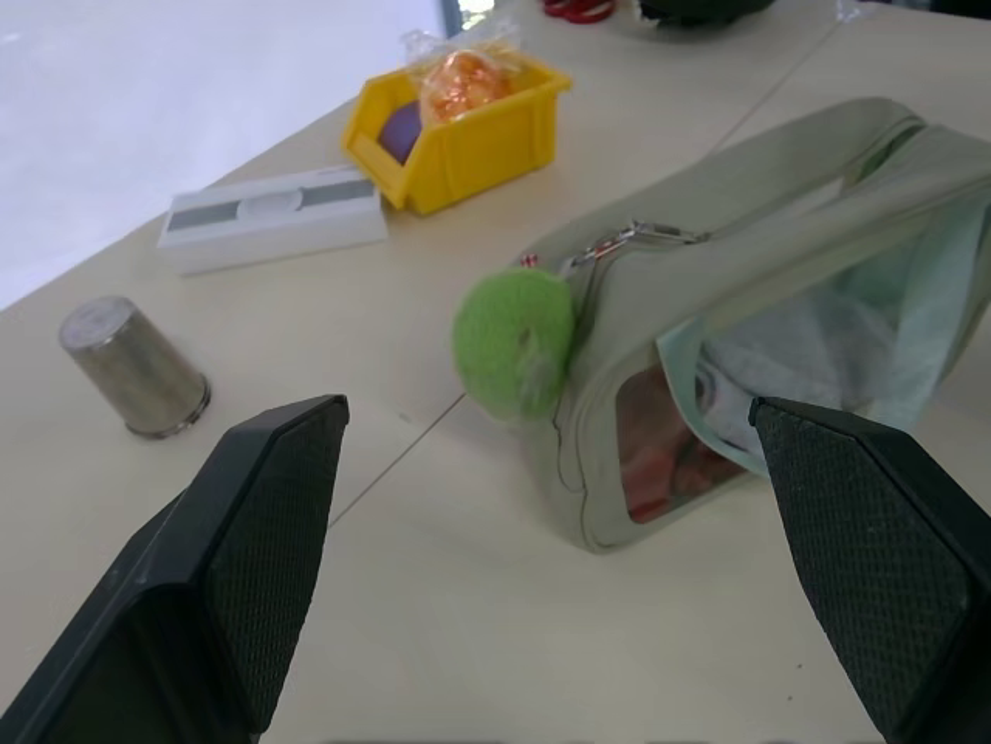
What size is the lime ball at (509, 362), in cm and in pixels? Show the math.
Real size ≈ 5.8 cm
Opposite edges: (503, 420), (520, 266)
Size in pixels = √((520 − 503)² + (420 − 266)²) = 155 px
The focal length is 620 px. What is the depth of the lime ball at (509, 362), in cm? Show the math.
Depth = focal length × real size ÷ size in pixels = 620 × 5.8 ÷ 155 = 23.2 cm
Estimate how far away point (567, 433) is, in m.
0.24
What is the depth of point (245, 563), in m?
0.07
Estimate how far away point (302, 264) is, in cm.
50.6
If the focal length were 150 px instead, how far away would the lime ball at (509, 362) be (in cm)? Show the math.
Depth = focal length × real size ÷ size in pixels = 150 × 5.8 ÷ 155 = 5.6 cm
